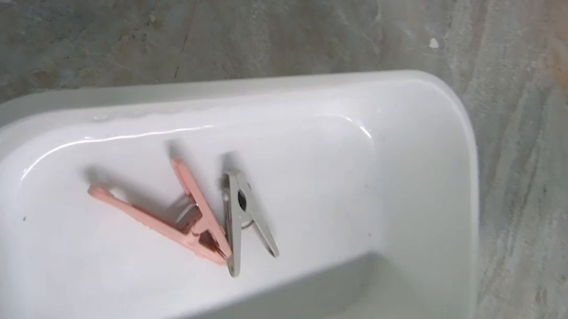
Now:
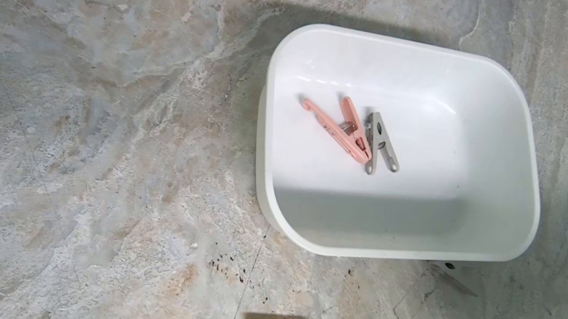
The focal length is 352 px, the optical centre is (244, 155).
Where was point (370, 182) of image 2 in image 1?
[236, 282]
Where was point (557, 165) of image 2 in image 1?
[496, 156]
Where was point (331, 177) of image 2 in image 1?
[168, 296]
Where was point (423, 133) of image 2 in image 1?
[319, 172]
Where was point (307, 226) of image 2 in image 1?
out of view
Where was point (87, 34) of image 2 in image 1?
out of view
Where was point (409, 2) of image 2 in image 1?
out of view
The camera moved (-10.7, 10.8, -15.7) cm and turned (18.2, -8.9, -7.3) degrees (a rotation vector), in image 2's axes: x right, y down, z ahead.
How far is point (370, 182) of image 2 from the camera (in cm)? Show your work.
In image 1: (236, 282)
Lens distortion: small, but non-square pixels can throw off triangulation
Depth by eye: about 33.5 cm
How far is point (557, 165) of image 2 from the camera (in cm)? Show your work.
In image 1: (496, 156)
Lens distortion: small
Corrected for the turn = (496, 156) rotated by (-18.2, 8.9, 7.3) degrees = (604, 325)
Parallax in y = 325 - 165 = 160 px
Pixels from centre = 325 - 155 = 170 px
Depth = (focal length * move down - pixels from centre * move ahead) / parallax = (352 * 10.8 - 170 * (-15.7)) / 160 = (3801.6 - (-2669)) / 160 = 6470.6 / 160 = 40.4 cm
